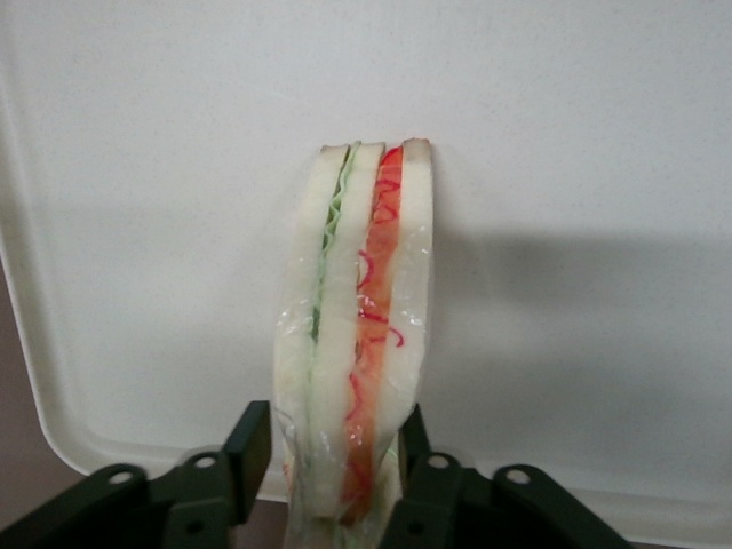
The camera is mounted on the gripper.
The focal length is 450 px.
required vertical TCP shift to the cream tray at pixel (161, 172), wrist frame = up 9.4 cm
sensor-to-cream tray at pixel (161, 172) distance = 20.5 cm
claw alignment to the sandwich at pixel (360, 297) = right 0.9 cm, then up 5.0 cm
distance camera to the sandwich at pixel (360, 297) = 14.1 cm
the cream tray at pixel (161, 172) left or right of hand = left
